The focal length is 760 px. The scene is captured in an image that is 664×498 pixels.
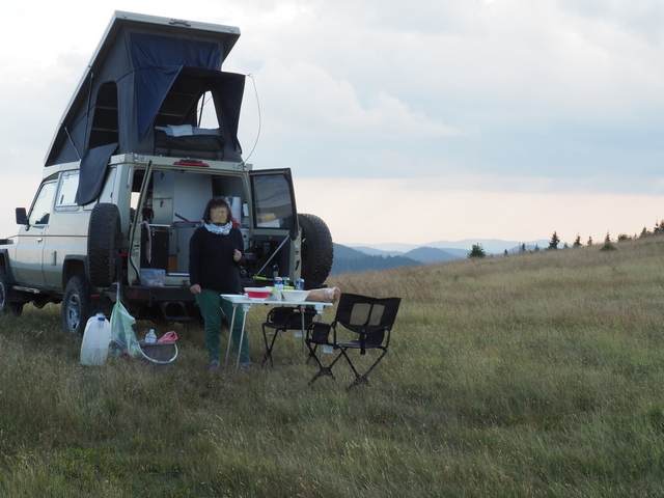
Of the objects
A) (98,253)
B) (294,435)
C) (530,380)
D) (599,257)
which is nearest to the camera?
(294,435)

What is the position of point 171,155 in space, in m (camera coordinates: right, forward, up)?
(-1.86, 8.81, 1.09)

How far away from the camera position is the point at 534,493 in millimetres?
3842

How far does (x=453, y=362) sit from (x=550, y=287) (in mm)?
8361

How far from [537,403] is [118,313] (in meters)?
4.32

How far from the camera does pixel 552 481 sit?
13.1 ft

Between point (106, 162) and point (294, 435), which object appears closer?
point (294, 435)

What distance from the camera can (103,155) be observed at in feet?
29.6

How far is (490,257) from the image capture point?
30734 millimetres

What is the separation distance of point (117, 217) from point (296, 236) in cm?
204

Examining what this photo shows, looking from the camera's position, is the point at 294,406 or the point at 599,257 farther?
the point at 599,257

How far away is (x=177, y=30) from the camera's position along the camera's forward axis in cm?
935

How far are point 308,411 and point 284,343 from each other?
321 centimetres

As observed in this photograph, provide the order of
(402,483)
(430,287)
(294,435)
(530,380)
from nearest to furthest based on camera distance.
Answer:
(402,483) < (294,435) < (530,380) < (430,287)

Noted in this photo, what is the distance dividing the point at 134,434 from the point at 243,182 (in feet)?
15.1

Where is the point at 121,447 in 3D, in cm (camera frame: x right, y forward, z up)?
(-134, 483, -127)

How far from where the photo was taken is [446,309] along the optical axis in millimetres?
11664

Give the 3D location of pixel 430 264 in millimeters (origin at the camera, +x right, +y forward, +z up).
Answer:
(3910, 30234, -600)

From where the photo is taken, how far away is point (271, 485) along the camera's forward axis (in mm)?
4043

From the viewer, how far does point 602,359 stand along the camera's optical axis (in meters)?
7.33

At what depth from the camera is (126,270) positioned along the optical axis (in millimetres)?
8391

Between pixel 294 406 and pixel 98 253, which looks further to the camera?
pixel 98 253

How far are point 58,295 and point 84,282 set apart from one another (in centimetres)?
188
